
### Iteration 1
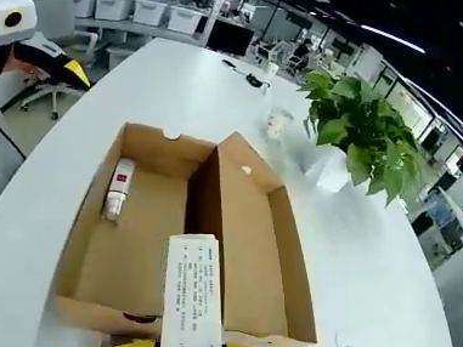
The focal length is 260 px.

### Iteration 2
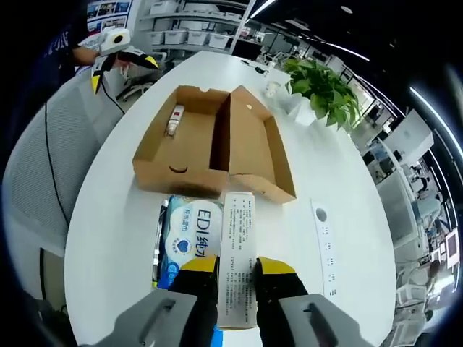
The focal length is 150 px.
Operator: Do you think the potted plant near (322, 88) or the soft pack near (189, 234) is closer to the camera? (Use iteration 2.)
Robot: the soft pack
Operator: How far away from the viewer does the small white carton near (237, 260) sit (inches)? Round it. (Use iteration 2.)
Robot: 4 in
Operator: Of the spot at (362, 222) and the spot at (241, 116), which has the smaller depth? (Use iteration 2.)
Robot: the spot at (241, 116)
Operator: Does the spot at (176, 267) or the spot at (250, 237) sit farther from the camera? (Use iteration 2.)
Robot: the spot at (176, 267)
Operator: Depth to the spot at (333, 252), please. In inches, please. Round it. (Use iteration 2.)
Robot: 12 in
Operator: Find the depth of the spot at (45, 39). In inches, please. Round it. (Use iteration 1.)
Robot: 10 in
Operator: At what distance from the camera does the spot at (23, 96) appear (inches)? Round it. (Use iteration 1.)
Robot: 64 in
